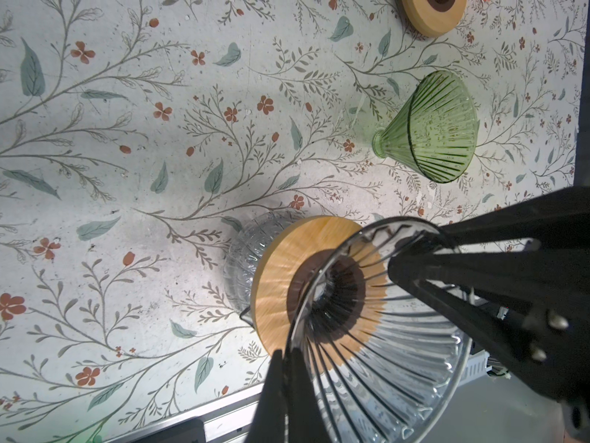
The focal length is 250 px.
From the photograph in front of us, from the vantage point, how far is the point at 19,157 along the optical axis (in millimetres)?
170

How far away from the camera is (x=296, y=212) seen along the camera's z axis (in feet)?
0.88

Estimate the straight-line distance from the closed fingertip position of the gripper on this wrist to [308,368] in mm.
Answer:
48

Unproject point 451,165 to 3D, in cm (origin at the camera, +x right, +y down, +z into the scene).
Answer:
(16.0, -5.4, 26.2)

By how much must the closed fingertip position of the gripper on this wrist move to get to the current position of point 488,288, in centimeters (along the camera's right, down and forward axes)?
(8.3, -2.6, 1.0)

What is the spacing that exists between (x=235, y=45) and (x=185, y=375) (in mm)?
294

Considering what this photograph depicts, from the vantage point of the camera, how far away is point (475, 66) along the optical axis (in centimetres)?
36.8

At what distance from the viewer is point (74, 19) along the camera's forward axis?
176 mm

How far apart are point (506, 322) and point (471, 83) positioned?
369 mm

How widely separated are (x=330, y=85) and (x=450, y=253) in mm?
213

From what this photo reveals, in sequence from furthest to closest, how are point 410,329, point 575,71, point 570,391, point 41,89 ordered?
1. point 575,71
2. point 41,89
3. point 410,329
4. point 570,391

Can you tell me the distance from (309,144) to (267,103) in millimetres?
58

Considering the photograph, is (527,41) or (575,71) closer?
(527,41)

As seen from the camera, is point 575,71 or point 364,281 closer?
point 364,281

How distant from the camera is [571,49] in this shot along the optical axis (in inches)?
18.54

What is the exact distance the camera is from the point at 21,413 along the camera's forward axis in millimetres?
184

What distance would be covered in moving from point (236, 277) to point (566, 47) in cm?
68.1

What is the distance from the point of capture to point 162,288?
219 mm

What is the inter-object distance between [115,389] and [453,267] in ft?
0.90

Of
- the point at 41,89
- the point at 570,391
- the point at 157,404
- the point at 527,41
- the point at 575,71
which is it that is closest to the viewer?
the point at 570,391

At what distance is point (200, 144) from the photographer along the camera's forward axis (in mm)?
221

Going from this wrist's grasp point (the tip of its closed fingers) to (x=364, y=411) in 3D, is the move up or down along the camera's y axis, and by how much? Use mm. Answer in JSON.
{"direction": "down", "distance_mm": 42}

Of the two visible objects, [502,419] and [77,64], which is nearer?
[77,64]

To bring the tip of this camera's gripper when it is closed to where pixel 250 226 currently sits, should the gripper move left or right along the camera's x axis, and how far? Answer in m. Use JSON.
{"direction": "left", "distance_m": 0.041}

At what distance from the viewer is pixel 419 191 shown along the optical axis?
0.34 meters

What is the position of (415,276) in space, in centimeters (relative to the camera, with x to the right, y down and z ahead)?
(6.2, 2.6, 13.0)

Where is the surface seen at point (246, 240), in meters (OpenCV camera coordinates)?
(-0.049, 0.018, 0.248)
